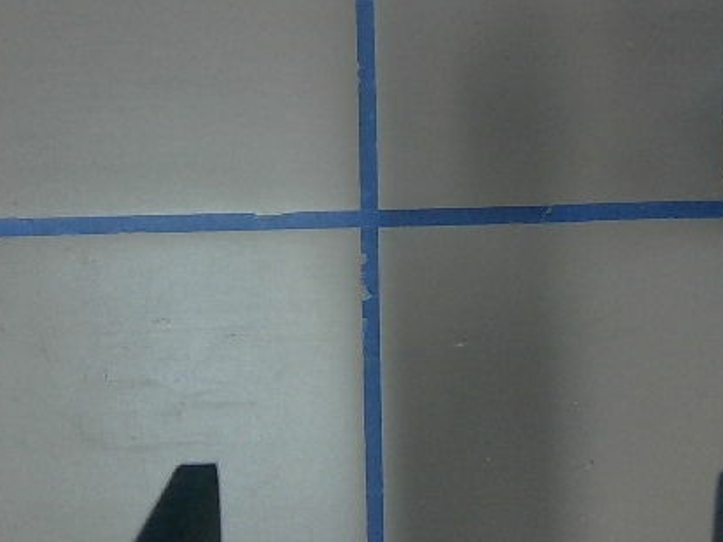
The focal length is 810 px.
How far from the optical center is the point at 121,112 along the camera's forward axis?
455 mm

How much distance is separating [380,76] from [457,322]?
14.9 cm

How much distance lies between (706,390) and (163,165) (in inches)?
13.45

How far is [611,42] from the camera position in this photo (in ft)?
1.465

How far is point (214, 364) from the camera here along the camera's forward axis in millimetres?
478

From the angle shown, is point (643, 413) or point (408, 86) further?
point (643, 413)

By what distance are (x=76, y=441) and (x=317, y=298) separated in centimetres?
16.6

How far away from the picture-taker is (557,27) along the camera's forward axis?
17.53 inches

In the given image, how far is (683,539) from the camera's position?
0.495m

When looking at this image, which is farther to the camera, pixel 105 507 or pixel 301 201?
pixel 105 507

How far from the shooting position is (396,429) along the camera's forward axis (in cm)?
48.4

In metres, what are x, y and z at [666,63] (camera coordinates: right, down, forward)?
(0.171, -0.117, 0.448)

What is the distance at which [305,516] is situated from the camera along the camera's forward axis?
1.619ft

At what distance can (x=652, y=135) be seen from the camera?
17.90 inches

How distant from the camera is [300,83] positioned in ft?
1.482

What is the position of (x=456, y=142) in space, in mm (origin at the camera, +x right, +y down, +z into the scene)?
(54, -73, 456)

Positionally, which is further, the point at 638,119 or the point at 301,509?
the point at 301,509

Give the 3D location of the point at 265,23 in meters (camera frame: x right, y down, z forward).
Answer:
(-0.054, -0.138, 0.446)

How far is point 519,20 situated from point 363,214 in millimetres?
140

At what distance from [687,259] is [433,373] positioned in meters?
0.161

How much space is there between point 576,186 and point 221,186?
0.203 metres
